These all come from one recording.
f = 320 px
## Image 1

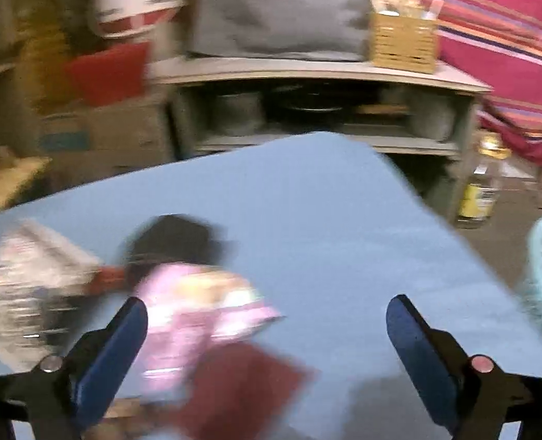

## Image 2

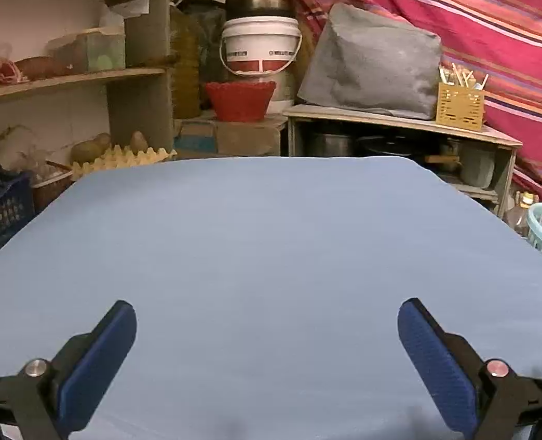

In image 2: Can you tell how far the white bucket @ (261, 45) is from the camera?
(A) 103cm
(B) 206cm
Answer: (A)
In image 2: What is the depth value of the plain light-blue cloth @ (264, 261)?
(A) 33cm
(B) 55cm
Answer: (A)
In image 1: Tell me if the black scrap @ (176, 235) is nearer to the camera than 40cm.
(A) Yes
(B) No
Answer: (A)
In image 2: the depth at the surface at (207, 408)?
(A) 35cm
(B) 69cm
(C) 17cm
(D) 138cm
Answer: (C)
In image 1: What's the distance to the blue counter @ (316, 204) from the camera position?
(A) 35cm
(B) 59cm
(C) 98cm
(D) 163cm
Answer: (A)
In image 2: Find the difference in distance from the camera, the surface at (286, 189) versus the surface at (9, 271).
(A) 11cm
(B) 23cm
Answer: (B)
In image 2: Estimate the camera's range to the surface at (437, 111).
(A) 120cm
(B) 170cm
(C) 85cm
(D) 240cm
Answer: (C)
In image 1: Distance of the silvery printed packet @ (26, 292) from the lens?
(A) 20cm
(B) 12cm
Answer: (A)
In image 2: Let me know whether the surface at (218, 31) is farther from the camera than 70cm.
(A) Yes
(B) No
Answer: (A)
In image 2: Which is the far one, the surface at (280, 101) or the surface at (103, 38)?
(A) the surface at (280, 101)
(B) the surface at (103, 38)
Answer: (A)
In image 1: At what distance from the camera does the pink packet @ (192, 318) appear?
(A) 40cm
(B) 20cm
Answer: (B)
